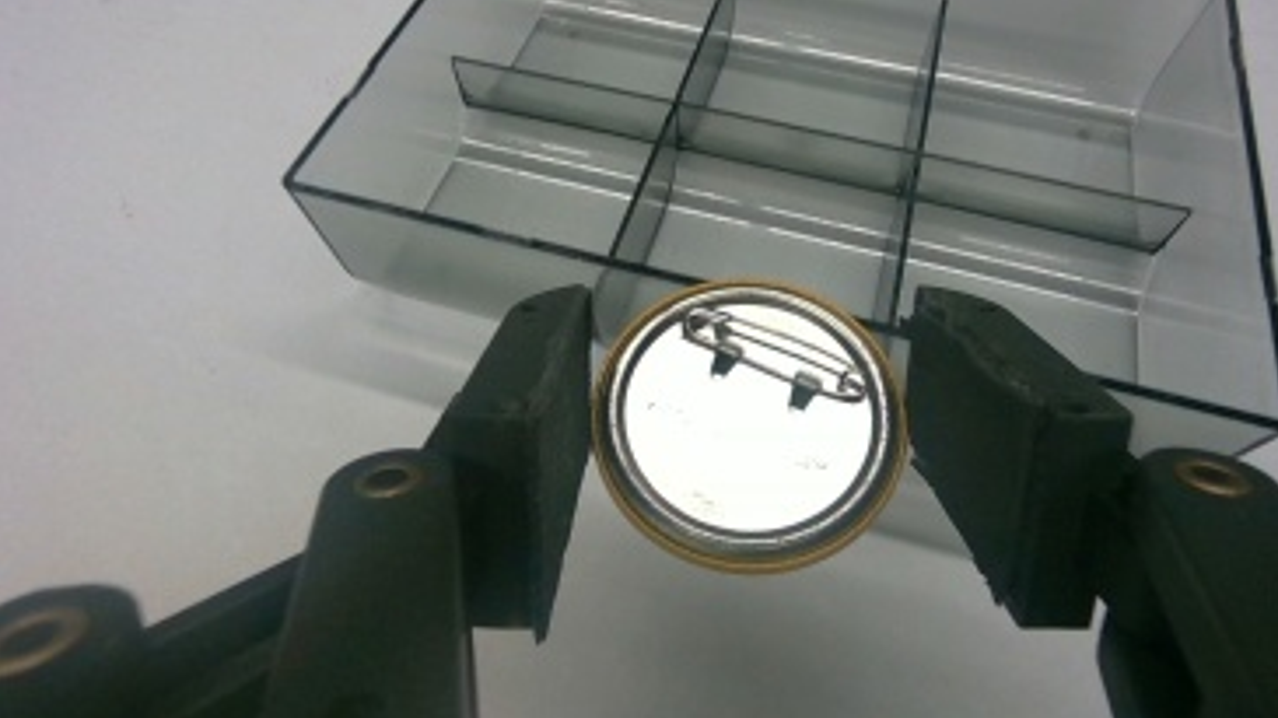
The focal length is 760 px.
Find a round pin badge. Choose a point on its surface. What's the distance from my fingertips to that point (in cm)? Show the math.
Where the fingertips would meet: pixel (740, 358), depth: about 11.2 cm
Round pin badge: pixel (747, 408), depth: about 9.2 cm
Ahead = object depth - fingertip depth = 9.2 - 11.2 = -2.0 cm
Right of the fingertips: about -0.1 cm
Down from the fingertips: about 0.5 cm
Distance = sqrt(ahead^2 + right^2 + down^2) = sqrt((-2.0)^2 + (-0.1)^2 + 0.5^2) = 2.1 cm
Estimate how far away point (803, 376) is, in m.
0.09
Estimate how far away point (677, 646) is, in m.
0.14
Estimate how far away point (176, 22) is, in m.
0.24
